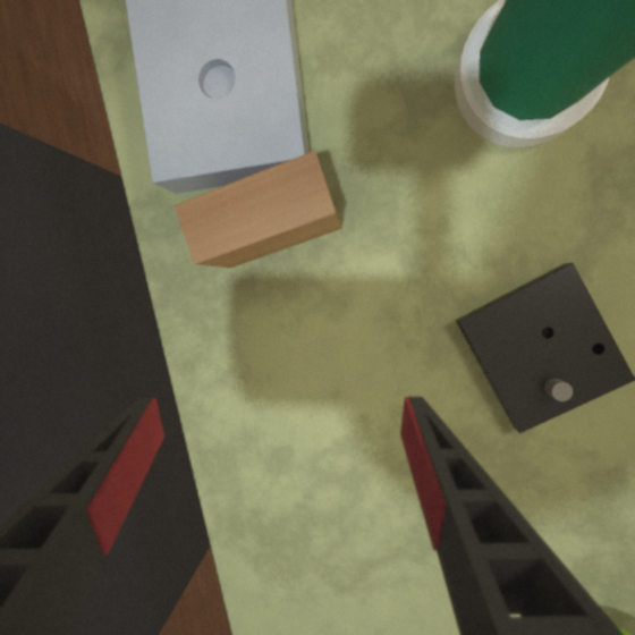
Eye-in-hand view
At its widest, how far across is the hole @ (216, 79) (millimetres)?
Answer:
25 millimetres
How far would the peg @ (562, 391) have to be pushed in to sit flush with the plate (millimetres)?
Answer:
10 millimetres
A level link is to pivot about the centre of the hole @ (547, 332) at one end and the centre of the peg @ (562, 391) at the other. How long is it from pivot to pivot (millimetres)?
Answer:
38 millimetres
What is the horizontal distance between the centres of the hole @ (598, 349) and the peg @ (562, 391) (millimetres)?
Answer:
37 millimetres
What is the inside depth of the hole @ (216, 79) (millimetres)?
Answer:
8 millimetres
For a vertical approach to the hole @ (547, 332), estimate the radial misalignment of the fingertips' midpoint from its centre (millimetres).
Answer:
147 millimetres
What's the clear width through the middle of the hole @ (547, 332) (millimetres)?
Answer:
8 millimetres
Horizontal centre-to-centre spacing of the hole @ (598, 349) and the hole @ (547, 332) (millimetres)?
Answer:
34 millimetres
